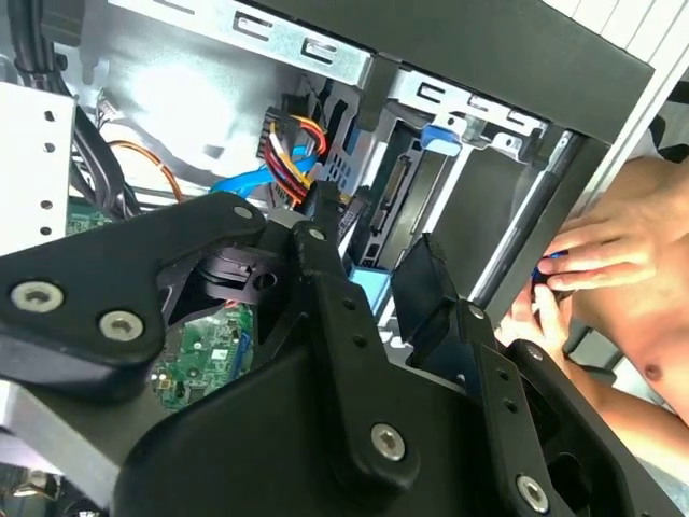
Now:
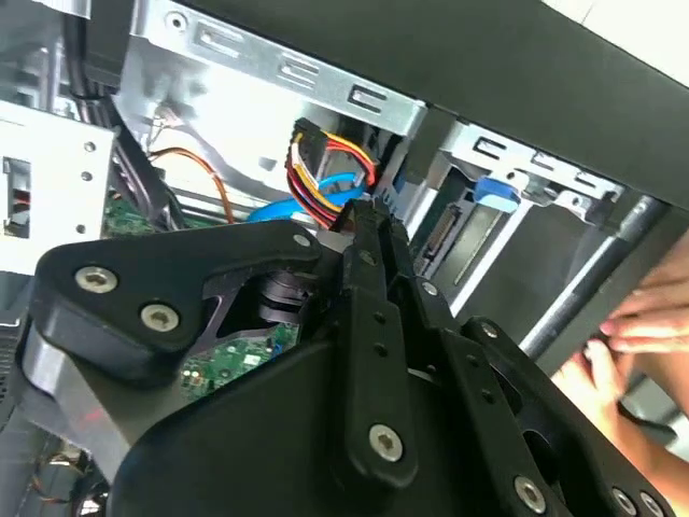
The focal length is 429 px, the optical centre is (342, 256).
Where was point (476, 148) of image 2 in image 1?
[419, 93]
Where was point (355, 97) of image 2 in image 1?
[308, 50]
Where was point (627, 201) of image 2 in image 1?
[551, 137]
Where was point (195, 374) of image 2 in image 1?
[162, 377]
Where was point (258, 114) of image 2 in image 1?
[200, 102]
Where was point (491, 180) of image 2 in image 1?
[434, 127]
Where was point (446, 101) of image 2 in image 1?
[389, 49]
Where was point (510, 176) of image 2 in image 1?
[451, 121]
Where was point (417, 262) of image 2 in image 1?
[375, 216]
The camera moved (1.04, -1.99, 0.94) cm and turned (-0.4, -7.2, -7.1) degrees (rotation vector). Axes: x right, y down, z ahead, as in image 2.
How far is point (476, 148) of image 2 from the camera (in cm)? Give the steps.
Match in image 1: (419, 93)
Lens distortion: small
With the camera's turn undone = (419, 93) rotated by (0.4, 7.2, 7.1) degrees = (497, 98)
Shift in y = 98 - 148 = -50 px
Pixels from centre = 98 - 256 = -158 px
Depth = (focal length · move down - pixels from centre · move ahead) / shift = (429 · (-1.99) - (-158) · 0.94) / (-50) = (-853.71 - (-148.52)) / (-50) = -705.19 / (-50) = 14.1 cm
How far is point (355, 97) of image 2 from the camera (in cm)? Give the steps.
Match in image 1: (308, 50)
Lens distortion: small
With the camera's turn undone = (308, 50) rotated by (0.4, 7.2, 7.1) degrees = (388, 47)
Shift in y = 47 - 97 = -50 px
Pixels from centre = 47 - 256 = -209 px
Depth = (focal length · move down - pixels from centre · move ahead) / shift = (429 · (-1.99) - (-209) · 0.94) / (-50) = (-853.71 - (-196.46)) / (-50) = -657.25 / (-50) = 13.1 cm
